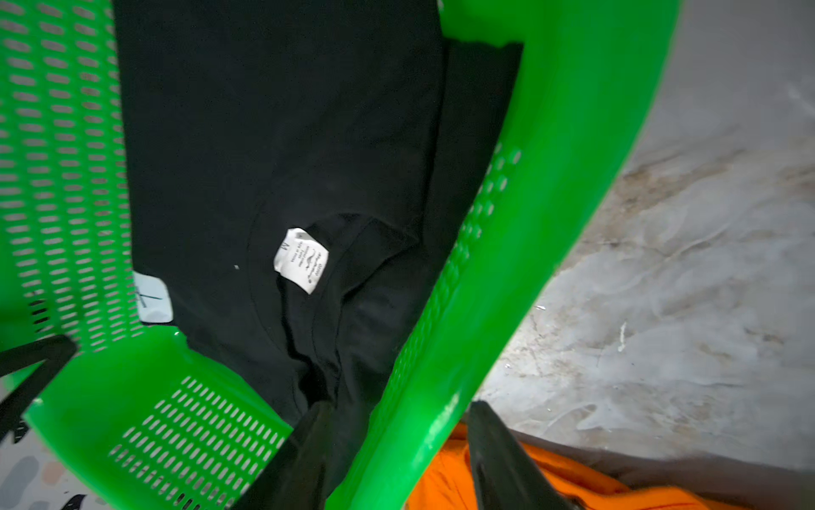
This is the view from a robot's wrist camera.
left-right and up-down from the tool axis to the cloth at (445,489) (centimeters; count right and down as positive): [3.2, 15.4]
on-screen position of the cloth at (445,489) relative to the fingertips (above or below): below
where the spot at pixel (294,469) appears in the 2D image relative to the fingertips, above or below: below
